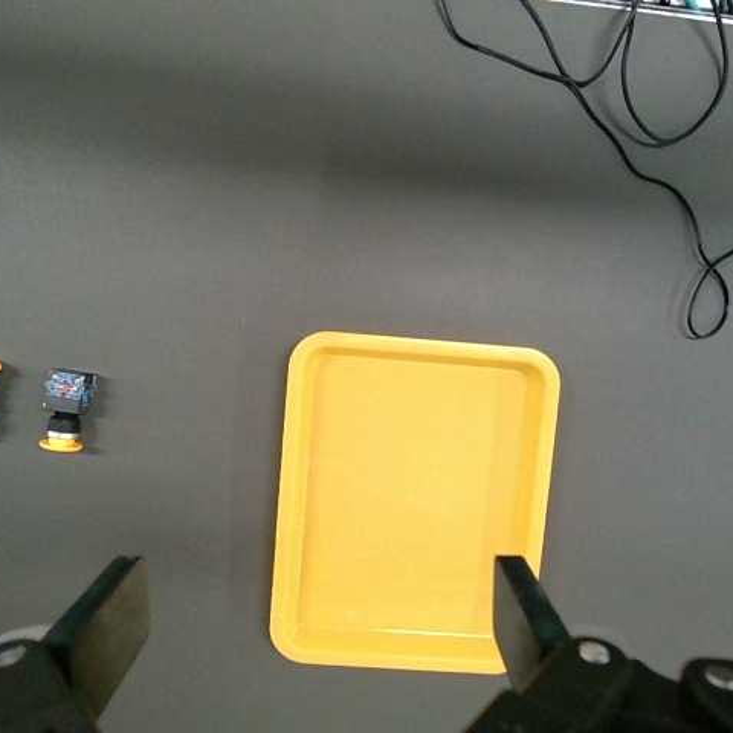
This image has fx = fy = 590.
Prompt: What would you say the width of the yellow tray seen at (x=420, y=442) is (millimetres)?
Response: Around 265 mm across.

